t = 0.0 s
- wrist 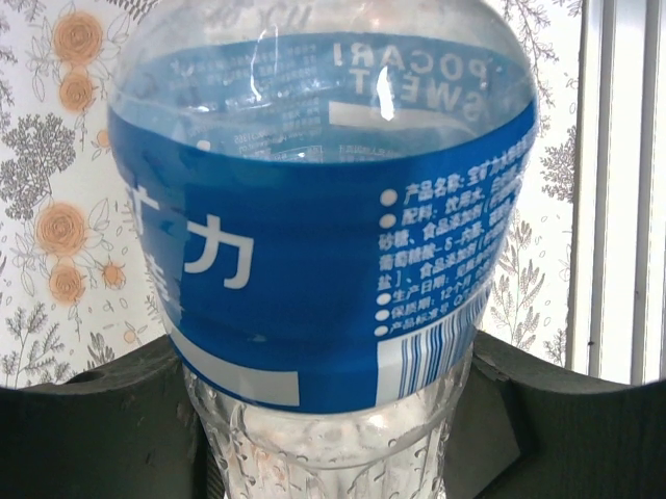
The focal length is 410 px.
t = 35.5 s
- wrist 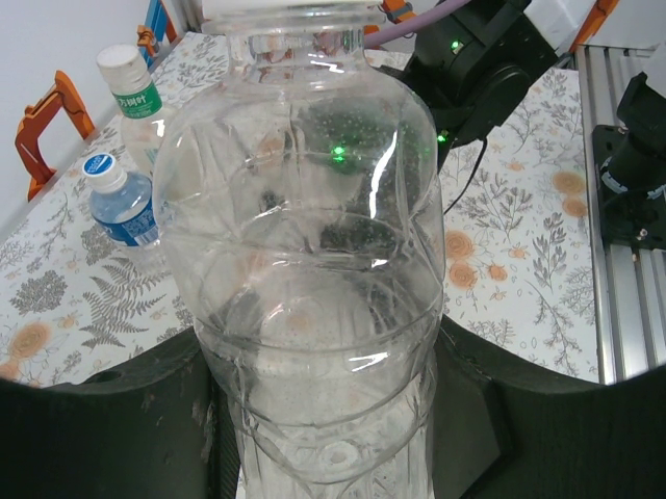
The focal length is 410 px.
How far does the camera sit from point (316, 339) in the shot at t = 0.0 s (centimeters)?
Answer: About 5.2 cm from the camera.
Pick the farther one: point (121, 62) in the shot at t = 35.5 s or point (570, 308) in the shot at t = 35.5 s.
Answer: Point (570, 308) in the shot at t = 35.5 s lies farther out.
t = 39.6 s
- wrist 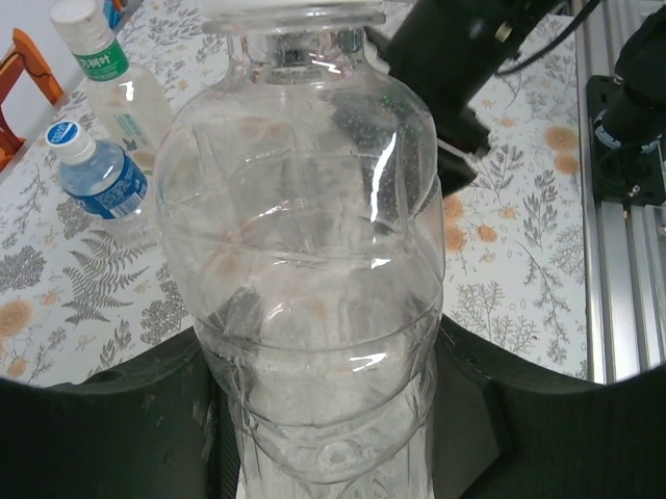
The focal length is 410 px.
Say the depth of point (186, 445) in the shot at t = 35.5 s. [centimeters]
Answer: Roughly 8.0 cm.
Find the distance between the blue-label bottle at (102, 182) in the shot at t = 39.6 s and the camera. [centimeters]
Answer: I'd estimate 36.1 cm.
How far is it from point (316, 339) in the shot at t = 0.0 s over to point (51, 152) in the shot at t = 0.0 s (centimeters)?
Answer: Estimated: 34.6 cm.
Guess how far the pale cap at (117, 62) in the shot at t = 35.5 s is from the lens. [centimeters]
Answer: The camera is 36.5 cm from the pale cap at (117, 62) in the shot at t = 35.5 s.
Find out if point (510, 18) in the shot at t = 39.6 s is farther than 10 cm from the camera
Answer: Yes.
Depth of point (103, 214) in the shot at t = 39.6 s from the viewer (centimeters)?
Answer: Maybe 38.7 cm.
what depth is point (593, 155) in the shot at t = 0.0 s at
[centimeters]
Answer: It's about 28.5 cm away.
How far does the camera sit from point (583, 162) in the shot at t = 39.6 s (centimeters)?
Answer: Point (583, 162) in the shot at t = 39.6 s sits about 47.8 cm away.
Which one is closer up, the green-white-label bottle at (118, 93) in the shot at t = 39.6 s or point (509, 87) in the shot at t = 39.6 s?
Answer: The green-white-label bottle at (118, 93) in the shot at t = 39.6 s, I think.
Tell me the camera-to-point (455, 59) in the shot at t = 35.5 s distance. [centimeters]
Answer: Looks like 25.0 cm.
